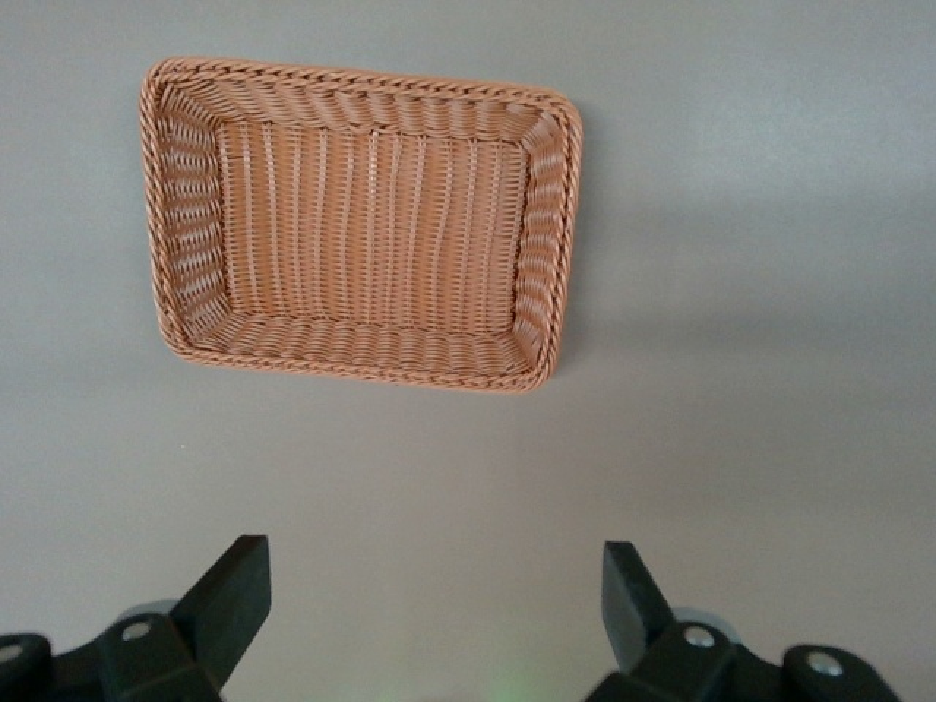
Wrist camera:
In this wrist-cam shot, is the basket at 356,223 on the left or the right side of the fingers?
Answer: left
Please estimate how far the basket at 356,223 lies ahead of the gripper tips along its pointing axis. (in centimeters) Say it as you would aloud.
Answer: thirty-six centimetres
